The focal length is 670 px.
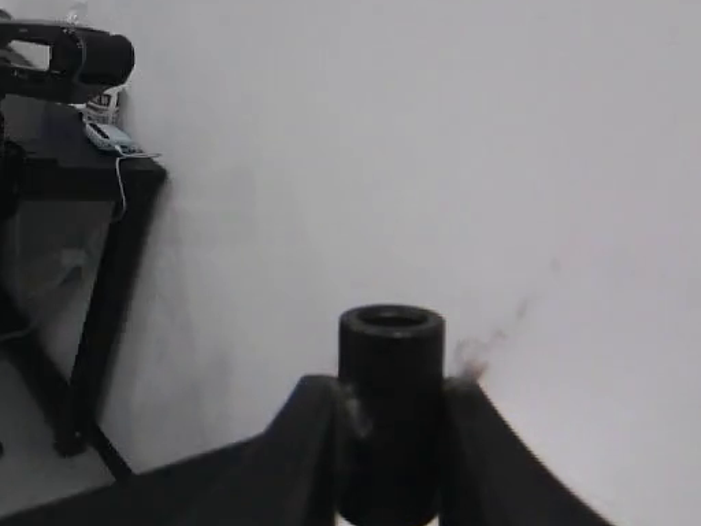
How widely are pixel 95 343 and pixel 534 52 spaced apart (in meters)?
1.132

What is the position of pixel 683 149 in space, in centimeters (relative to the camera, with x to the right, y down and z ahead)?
(31.2, -10.6, 62.4)

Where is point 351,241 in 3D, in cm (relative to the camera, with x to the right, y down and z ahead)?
(0.1, -3.1, 99.4)

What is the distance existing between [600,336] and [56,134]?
3.519 feet

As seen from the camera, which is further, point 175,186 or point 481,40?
point 175,186

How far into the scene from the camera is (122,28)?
4.533 feet

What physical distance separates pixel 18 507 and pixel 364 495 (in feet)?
5.063

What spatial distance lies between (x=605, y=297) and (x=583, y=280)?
30 mm

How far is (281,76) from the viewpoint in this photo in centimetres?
106.1

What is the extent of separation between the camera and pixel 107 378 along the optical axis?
5.126 feet

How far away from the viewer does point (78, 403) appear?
1549 millimetres

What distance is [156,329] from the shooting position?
1.408 metres

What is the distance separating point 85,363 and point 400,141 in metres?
0.956

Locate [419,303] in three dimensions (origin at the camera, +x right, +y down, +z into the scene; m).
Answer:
(0.094, 0.055, 0.914)

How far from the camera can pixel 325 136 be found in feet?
3.299

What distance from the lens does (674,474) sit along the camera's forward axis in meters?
0.705

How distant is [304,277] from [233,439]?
374 millimetres

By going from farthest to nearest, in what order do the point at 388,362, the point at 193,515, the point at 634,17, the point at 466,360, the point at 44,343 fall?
the point at 44,343
the point at 466,360
the point at 634,17
the point at 388,362
the point at 193,515

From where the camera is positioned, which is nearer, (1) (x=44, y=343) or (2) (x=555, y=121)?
(2) (x=555, y=121)

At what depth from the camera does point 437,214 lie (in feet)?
2.843

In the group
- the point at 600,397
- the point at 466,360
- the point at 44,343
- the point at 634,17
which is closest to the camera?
the point at 634,17

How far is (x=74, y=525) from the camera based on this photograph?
0.557 m
